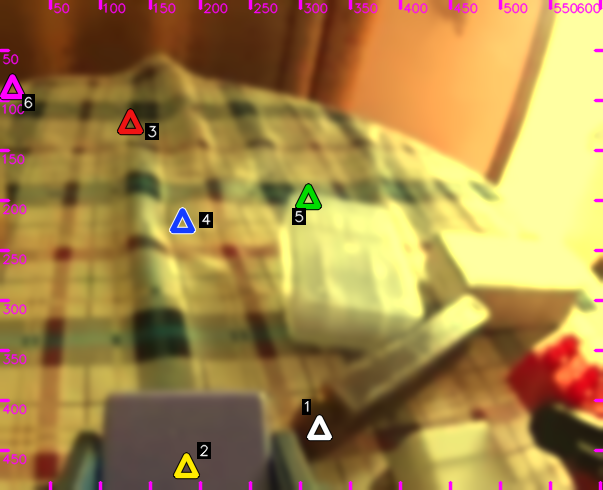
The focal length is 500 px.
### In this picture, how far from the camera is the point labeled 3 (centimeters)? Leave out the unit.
32.6

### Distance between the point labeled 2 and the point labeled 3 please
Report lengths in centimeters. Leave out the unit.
28.0

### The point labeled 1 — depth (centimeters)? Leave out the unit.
15.0

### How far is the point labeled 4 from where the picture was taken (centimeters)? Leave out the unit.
24.4

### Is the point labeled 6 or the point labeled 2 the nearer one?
point labeled 2

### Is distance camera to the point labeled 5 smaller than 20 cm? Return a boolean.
false

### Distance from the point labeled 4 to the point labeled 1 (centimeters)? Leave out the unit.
13.4

